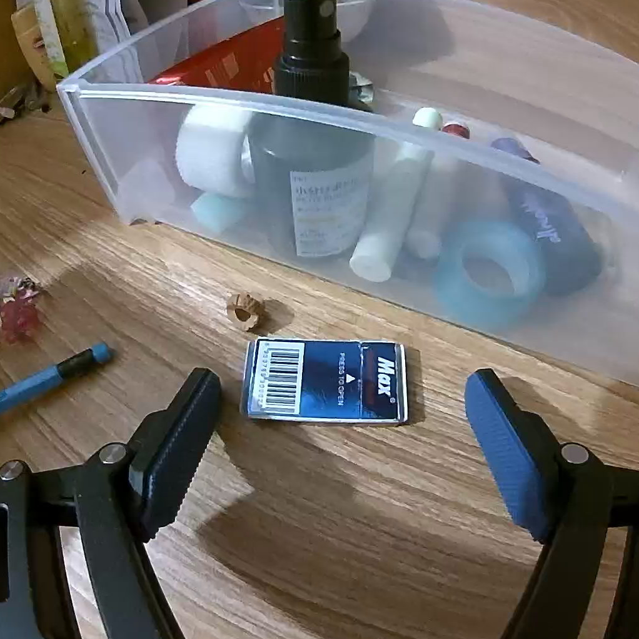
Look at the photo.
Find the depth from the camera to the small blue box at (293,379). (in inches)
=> About 4.6 inches.
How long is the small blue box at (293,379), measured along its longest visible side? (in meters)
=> About 0.051 meters.
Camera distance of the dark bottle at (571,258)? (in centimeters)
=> About 8.6 centimeters.
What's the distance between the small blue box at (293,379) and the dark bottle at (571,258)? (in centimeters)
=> About 8.8 centimeters.
